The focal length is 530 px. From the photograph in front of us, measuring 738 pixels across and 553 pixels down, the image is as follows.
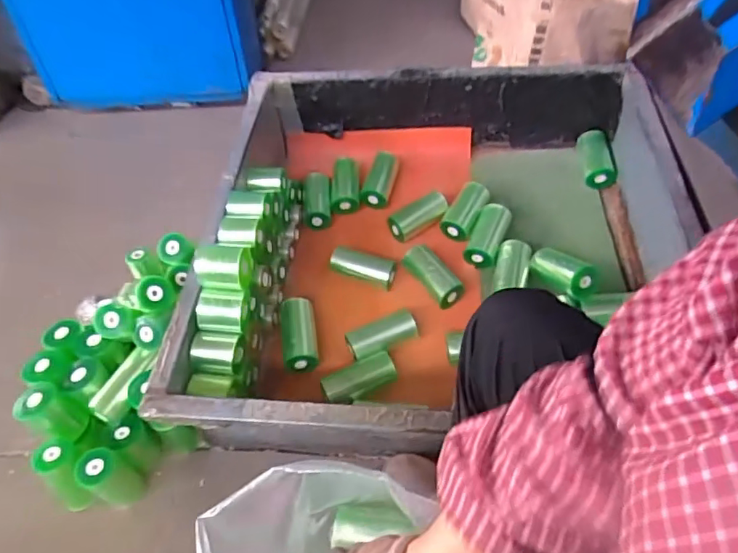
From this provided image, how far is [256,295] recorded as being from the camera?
36.17 inches

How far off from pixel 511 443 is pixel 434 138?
3.099ft

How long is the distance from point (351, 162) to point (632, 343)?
94.2cm

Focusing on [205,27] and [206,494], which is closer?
[206,494]

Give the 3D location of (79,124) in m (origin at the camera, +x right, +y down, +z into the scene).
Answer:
(-0.891, -0.469, 1.643)

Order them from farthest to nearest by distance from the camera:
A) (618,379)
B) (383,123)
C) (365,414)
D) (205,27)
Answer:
(205,27), (383,123), (365,414), (618,379)

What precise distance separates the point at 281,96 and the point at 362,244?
371mm

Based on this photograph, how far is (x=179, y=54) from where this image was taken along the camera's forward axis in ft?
5.468

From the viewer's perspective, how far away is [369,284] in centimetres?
102.3

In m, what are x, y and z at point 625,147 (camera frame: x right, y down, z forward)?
(0.513, -0.258, 1.068)

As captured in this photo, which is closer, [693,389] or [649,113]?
[693,389]

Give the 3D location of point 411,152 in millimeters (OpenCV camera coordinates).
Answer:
(96, -280, 1207)

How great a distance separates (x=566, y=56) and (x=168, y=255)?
910mm

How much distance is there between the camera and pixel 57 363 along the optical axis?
819mm

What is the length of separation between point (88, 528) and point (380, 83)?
3.172 ft

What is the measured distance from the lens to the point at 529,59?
1.136 meters

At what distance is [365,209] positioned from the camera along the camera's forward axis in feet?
3.838

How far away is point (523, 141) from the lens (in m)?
1.218

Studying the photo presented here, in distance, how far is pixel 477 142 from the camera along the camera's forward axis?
1.234 m

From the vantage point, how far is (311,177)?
3.762 ft

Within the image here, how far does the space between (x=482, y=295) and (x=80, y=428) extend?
0.726 meters

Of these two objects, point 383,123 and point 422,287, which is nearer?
point 422,287

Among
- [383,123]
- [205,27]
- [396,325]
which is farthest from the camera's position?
[205,27]
